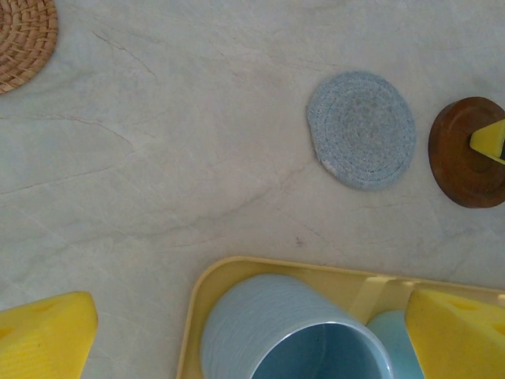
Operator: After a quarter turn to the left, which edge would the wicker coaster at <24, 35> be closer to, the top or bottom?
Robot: Bottom
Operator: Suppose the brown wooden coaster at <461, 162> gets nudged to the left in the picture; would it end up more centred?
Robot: Yes
